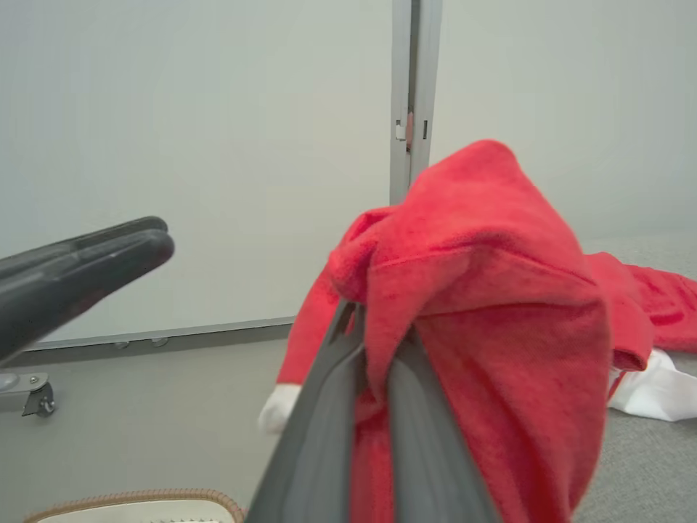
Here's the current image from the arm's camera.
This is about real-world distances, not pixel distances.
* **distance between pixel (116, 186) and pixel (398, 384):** 29 in.
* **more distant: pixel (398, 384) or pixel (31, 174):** Pixel (31, 174).
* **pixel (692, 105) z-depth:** 28 in.
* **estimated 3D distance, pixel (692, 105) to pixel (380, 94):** 27 in.
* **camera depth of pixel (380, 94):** 25 in.
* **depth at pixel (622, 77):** 26 in.
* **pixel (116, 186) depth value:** 26 in.
